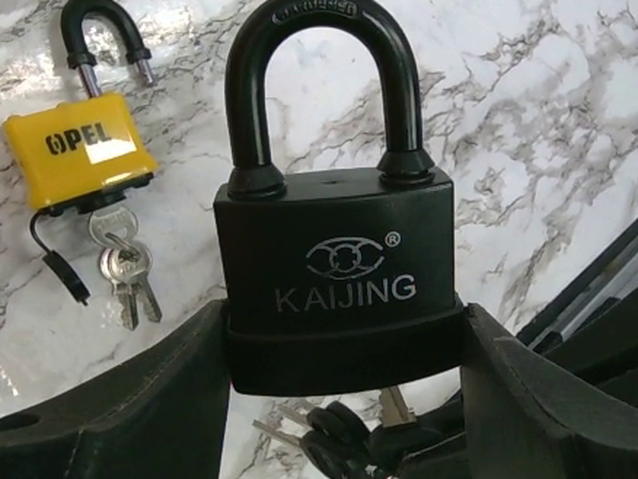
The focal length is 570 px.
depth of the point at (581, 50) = 45.6 centimetres
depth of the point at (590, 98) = 46.9 centimetres
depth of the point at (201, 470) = 11.2 centimetres
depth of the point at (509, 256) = 42.1 centimetres
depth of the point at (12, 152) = 23.5 centimetres
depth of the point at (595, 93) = 47.2 centimetres
